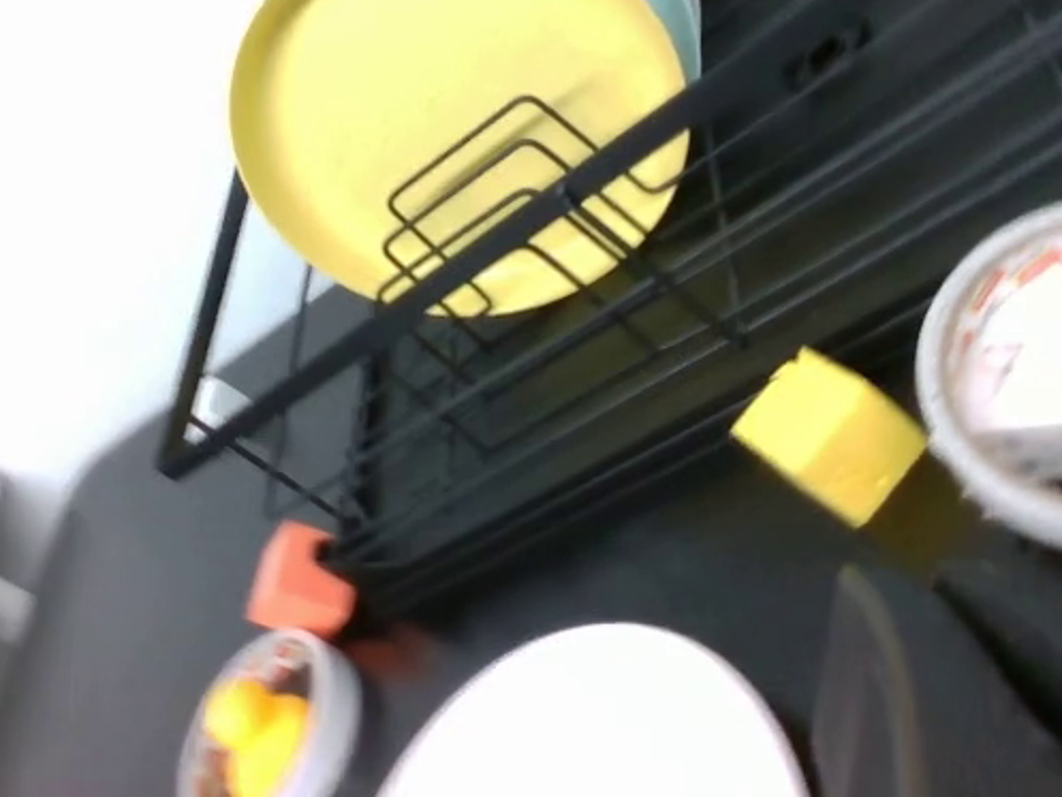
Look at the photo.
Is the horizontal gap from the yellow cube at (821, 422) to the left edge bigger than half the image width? yes
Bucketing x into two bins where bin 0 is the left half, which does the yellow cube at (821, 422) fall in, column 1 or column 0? column 1
